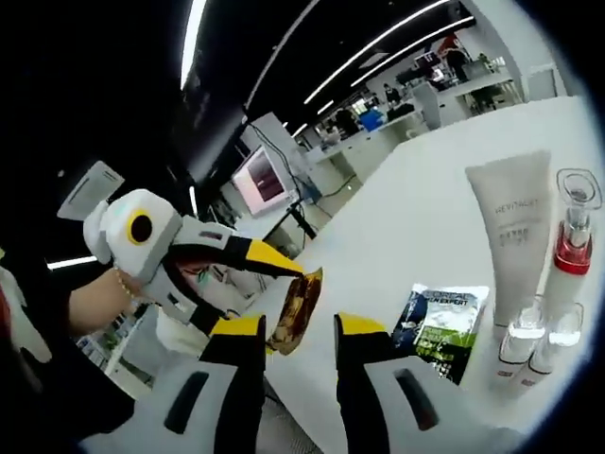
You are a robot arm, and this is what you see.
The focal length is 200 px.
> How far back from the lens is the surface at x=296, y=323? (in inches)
approx. 4.8 in
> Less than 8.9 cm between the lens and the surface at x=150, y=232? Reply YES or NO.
NO
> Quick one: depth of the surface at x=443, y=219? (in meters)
approx. 0.319 m
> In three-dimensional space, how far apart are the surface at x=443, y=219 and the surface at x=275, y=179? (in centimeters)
approx. 57.2 cm
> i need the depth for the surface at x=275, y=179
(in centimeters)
approx. 72.3 cm
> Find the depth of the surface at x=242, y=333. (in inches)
approx. 3.2 in
